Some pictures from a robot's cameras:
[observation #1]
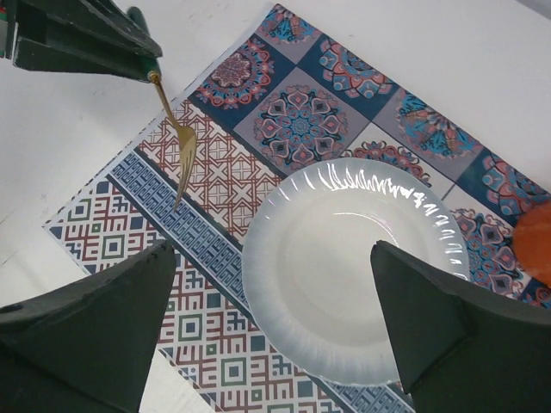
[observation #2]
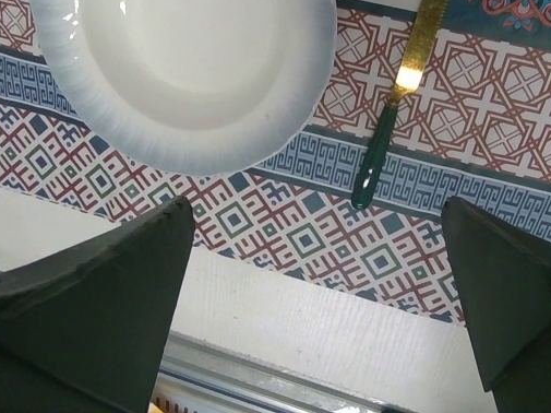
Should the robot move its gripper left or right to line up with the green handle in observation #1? left
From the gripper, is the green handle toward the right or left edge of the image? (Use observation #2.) right
